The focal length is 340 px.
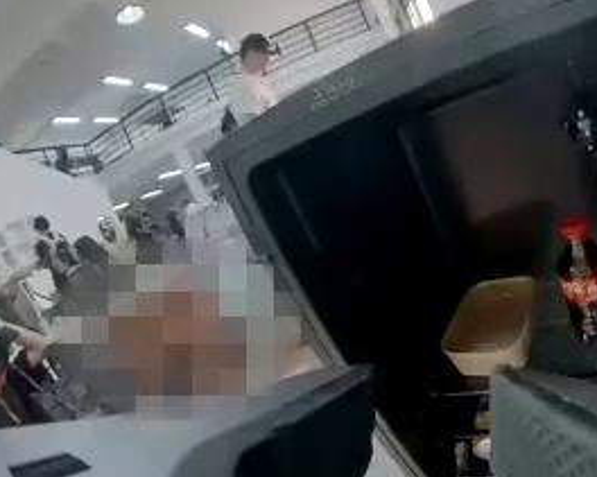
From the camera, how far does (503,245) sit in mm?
520

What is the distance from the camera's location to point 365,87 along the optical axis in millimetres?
228

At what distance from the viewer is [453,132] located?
1.609 ft

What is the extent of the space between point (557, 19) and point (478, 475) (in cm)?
60.6

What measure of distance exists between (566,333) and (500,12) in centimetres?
42.1

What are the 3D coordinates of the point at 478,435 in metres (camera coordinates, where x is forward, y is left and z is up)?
(0.426, -0.239, -0.300)

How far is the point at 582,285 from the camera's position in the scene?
298 millimetres

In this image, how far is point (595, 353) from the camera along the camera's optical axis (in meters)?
0.322

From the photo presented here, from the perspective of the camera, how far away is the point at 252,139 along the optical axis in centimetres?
31.0

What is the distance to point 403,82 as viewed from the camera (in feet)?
0.688

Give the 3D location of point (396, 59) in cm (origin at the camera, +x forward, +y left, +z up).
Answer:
(20.4, -5.9, 12.0)

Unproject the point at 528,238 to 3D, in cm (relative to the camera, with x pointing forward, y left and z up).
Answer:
(48.6, -37.7, -0.8)

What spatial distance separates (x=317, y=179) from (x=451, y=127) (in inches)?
10.36

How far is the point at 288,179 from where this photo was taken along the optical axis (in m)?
0.359

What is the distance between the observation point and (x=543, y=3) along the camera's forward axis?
0.130m

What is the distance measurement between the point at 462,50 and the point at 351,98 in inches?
3.49
